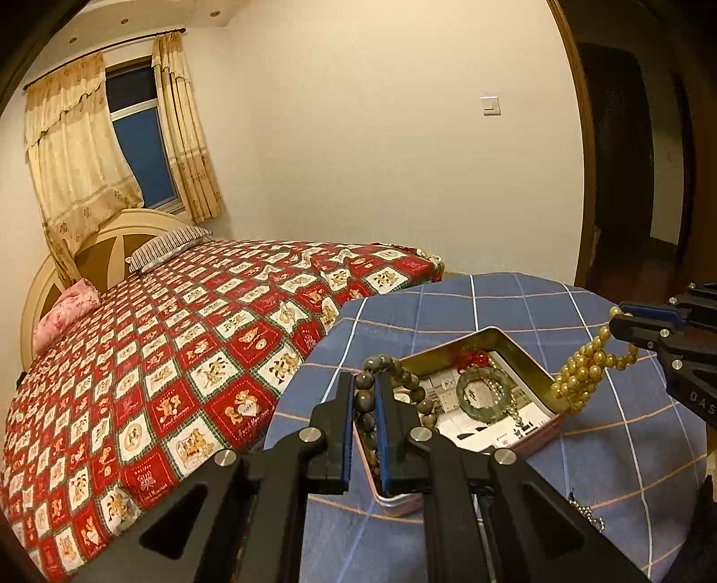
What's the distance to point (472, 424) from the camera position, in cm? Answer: It's 25.8 cm away.
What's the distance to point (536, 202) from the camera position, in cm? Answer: It's 107.9 cm away.
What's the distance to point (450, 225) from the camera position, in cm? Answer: It's 145.5 cm away.
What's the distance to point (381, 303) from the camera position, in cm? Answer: It's 45.9 cm away.
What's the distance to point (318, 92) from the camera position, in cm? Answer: It's 140.8 cm away.
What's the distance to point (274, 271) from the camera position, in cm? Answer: It's 75.9 cm away.
